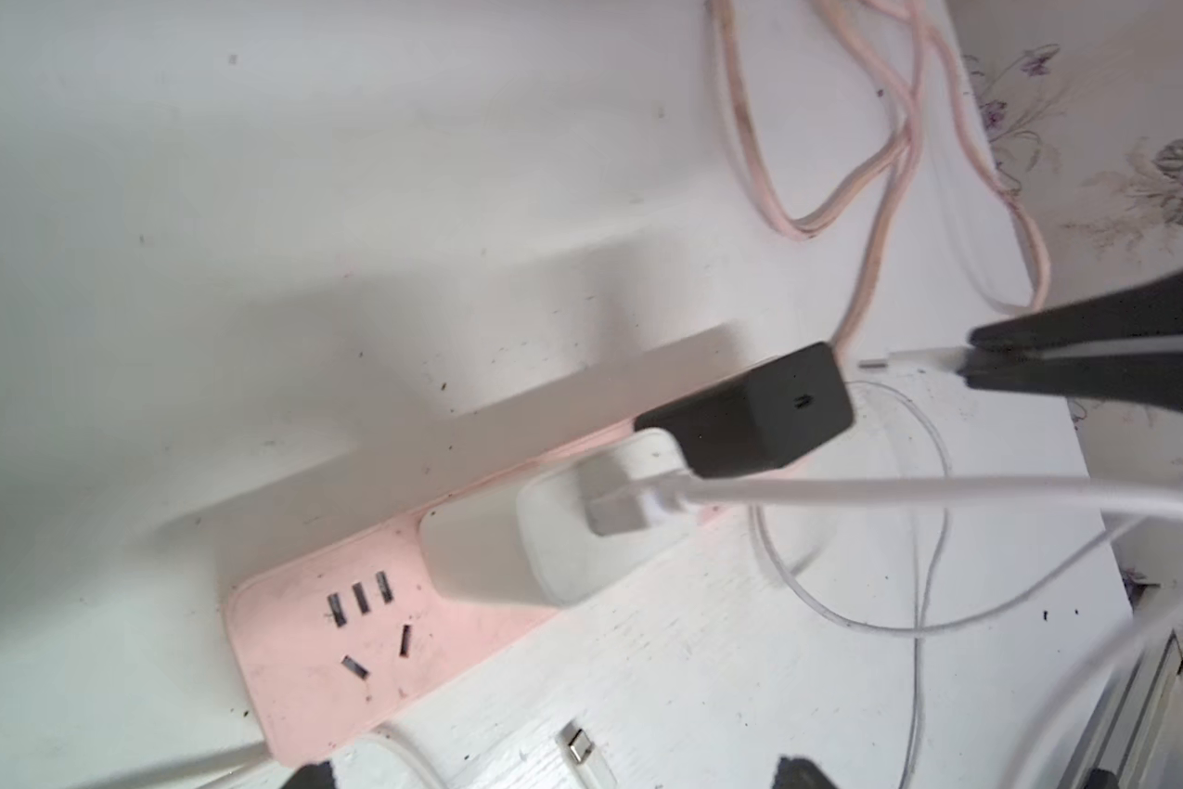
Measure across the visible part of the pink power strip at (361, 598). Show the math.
Physical span ≈ 4.4 cm
Edges: (329, 546), (421, 695)
Apparent span = sqrt((421 - 329)^2 + (695 - 546)^2) = 175 px
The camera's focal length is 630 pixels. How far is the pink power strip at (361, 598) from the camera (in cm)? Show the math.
Depth = focal length * physical span / apparent span = 630 * 4.4 / 175 = 15.8 cm
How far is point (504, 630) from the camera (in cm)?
17.9
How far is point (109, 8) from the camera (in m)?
0.17
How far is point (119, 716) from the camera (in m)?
0.15
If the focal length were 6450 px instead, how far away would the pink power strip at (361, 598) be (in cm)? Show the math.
Depth = focal length * physical span / apparent span = 6450 * 4.4 / 175 = 162.2 cm
